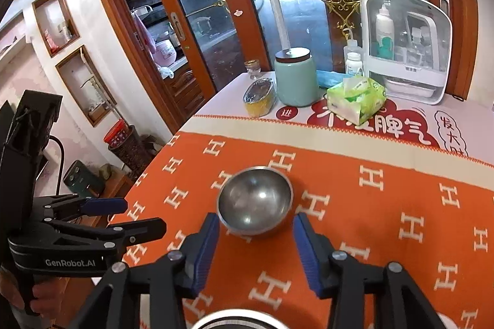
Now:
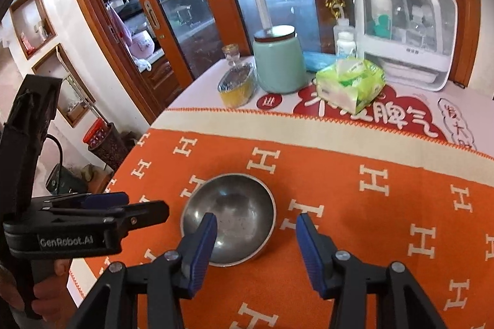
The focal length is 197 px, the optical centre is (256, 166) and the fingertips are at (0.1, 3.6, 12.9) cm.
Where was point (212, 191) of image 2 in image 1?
[240, 181]
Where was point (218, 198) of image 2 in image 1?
[246, 186]
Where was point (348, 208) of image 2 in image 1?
[349, 199]
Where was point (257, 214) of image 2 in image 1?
[278, 198]
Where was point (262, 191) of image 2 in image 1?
[282, 182]
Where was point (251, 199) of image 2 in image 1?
[273, 187]
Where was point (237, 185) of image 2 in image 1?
[261, 176]
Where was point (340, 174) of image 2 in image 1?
[344, 172]
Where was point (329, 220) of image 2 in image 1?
[333, 207]
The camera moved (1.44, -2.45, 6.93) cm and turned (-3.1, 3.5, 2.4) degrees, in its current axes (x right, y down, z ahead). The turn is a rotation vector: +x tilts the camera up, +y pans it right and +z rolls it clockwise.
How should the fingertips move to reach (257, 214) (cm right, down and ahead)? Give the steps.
Same point in image 1: (278, 198)
Lens distortion: small
Without the rotation = (278, 198) rotated by (3.1, -3.5, -2.4) degrees = (267, 186)
Disparity in y = 186 - 214 = -28 px
Pixels from centre = 186 - 166 = 20 px
Depth = (focal length × move down - pixels from centre × move ahead) / disparity = (197 × (-2.45) - 20 × 6.93) / (-28) = (-482.65 - 138.6) / (-28) = -621.25 / (-28) = 22.2 cm
Right of the camera ≈ 0.2 cm
Down from the camera ≈ 5.6 cm
From the fingertips = (right, down, depth) - fingertips = (0.2, 5.6, 22.2) - (0.1, 3.6, 12.9) = (0.1, 2.0, 9.3) cm
Is that point where the fingertips would close? no
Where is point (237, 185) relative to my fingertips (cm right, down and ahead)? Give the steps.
Same point in image 1: (261, 176)
Lens distortion: small
Without the rotation = (261, 176) rotated by (3.1, -3.5, -2.4) degrees = (249, 165)
Disparity in y = 165 - 185 = -20 px
Pixels from centre = 165 - 166 = -1 px
Depth = (focal length × move down - pixels from centre × move ahead) / disparity = (197 × (-2.45) - (-1) × 6.93) / (-20) = (-482.65 - (-6.93)) / (-20) = -475.72 / (-20) = 23.8 cm
Right of the camera = (x - centre x) × depth / focal length = (237 - 256) × 23.8 / 197 = -2.3 cm
Down from the camera = (y - centre y) × depth / focal length = (185 - 166) × 23.8 / 197 = 2.3 cm
From the fingertips = (right, down, depth) - fingertips = (-2.3, 2.3, 23.8) - (0.1, 3.6, 12.9) = (-2.4, -1.3, 10.9) cm
Is that point where the fingertips would close? no
